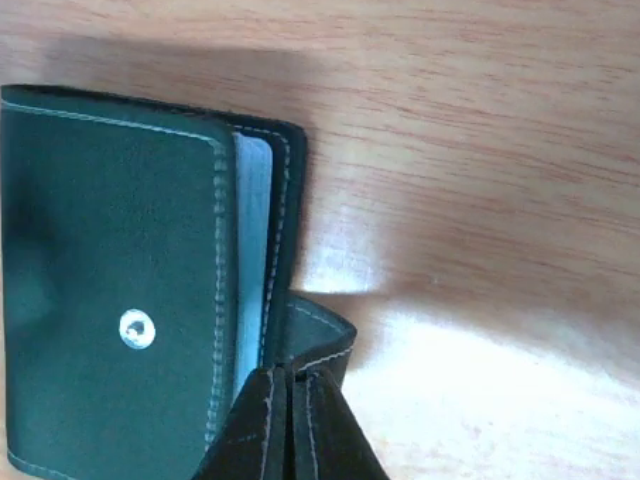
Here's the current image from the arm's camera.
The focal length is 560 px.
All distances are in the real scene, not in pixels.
The Euclidean distance from the spot at pixel <523, 462> to the spot at pixel <33, 297> measures 0.123 meters.
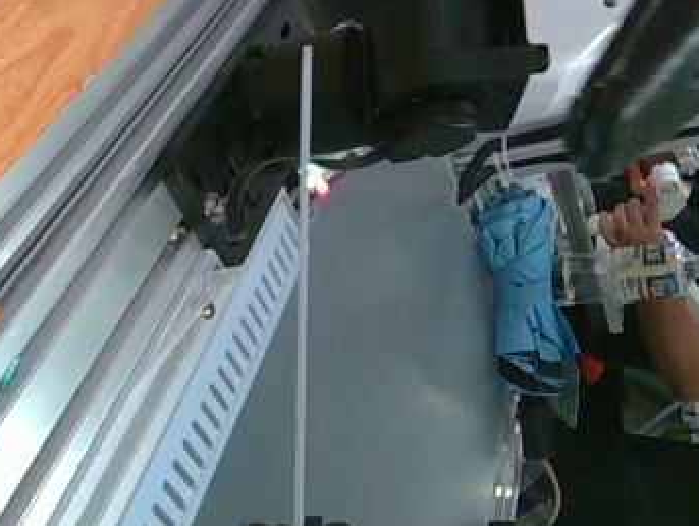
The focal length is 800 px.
The Euclidean distance from the spot at pixel <608, 100> to the spot at pixel <5, 233> measures 0.257 meters.
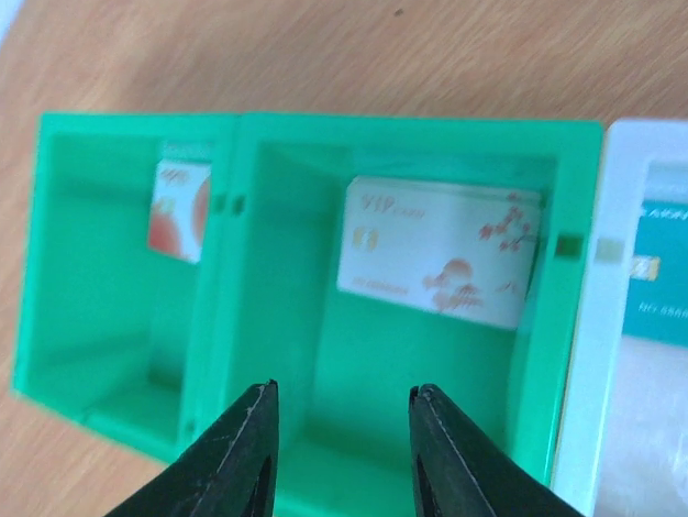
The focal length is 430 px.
The Euclidean distance from the spot at pixel <568, 223> to the spot at pixel <612, 140> measures 0.024 meters.
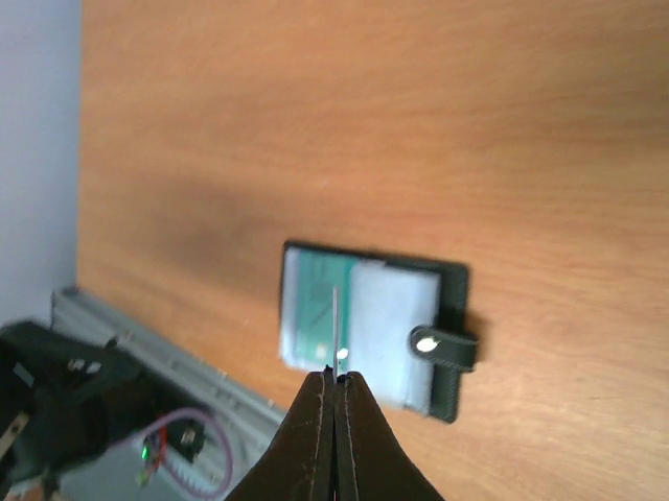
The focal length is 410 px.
The Euclidean distance from the spot at pixel <325, 321> to the spot at pixel <323, 310> measures 0.009 meters.
